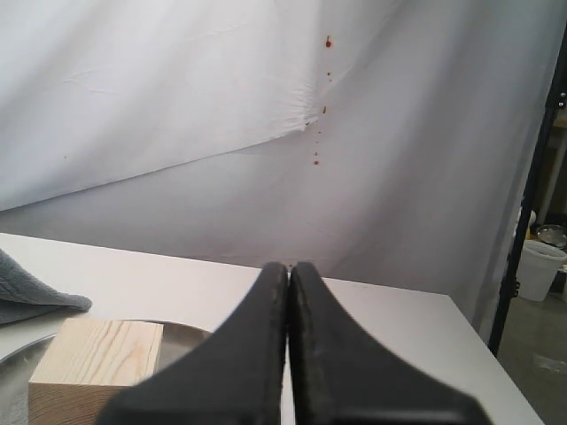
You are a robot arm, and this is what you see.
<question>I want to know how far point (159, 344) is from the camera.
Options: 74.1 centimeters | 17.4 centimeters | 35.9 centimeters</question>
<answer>35.9 centimeters</answer>
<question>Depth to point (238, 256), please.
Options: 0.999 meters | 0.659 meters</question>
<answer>0.999 meters</answer>
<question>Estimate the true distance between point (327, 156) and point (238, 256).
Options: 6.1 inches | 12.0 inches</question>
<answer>12.0 inches</answer>
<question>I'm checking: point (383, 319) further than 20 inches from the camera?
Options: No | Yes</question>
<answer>Yes</answer>
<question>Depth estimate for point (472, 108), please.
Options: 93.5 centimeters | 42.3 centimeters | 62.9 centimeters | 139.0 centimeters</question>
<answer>93.5 centimeters</answer>
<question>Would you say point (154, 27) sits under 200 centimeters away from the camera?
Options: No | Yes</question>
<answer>Yes</answer>
